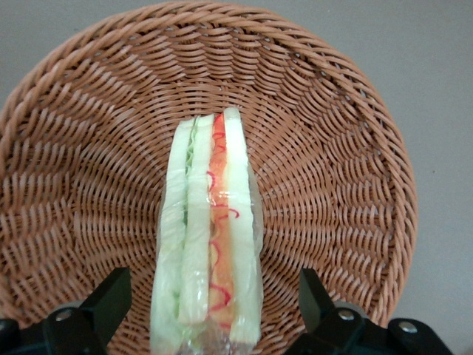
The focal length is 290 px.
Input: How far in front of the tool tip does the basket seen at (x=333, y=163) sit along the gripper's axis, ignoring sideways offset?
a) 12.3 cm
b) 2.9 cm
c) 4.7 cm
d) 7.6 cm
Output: d) 7.6 cm
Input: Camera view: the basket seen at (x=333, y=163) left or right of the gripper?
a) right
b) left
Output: a) right
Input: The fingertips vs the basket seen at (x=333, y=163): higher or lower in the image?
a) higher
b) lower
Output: b) lower
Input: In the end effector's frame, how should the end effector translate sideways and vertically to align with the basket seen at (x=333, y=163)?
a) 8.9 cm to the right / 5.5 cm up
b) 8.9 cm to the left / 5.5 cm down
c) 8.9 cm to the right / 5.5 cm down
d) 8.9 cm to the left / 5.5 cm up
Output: a) 8.9 cm to the right / 5.5 cm up
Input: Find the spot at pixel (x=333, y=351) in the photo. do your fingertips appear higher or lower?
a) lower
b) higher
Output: b) higher
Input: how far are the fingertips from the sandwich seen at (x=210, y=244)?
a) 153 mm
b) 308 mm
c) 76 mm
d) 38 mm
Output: d) 38 mm
